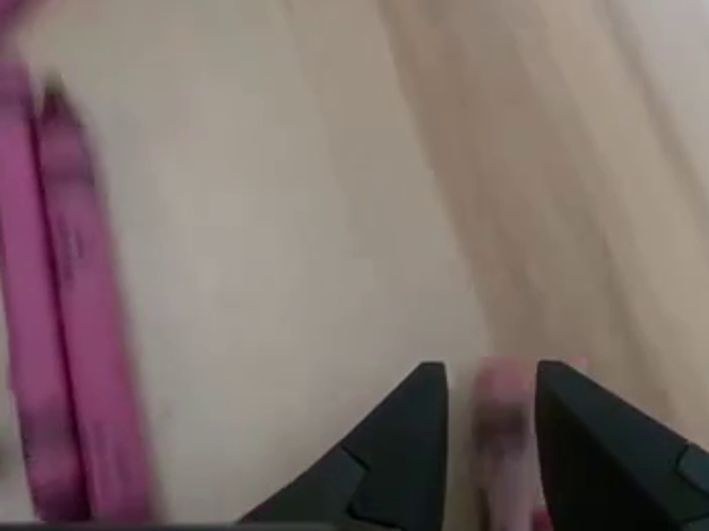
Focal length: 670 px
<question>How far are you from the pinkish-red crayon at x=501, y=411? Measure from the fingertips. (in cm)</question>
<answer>1.0cm</answer>
